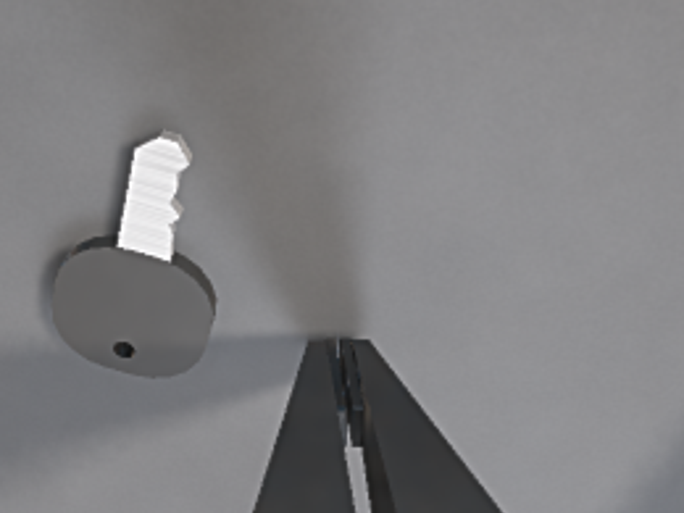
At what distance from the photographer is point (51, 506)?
0.183 metres

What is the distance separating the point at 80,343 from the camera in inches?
5.86

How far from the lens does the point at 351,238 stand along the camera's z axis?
0.136 meters

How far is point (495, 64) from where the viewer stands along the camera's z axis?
118 millimetres

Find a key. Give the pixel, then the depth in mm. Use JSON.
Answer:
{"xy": [138, 280], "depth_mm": 139}

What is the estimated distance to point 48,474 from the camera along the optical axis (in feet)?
0.580

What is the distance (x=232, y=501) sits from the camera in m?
0.177

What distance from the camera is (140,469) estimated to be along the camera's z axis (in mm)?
174
